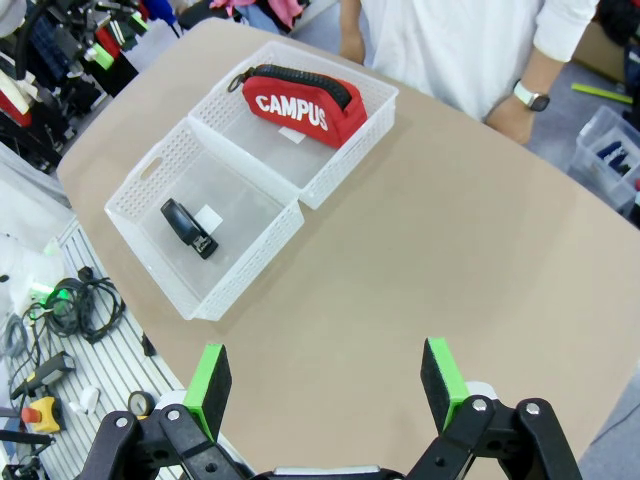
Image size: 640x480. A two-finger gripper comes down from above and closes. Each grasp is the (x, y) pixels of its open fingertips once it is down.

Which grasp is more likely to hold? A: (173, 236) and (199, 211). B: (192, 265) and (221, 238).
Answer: A

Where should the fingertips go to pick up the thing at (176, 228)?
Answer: [[175, 241], [203, 214]]

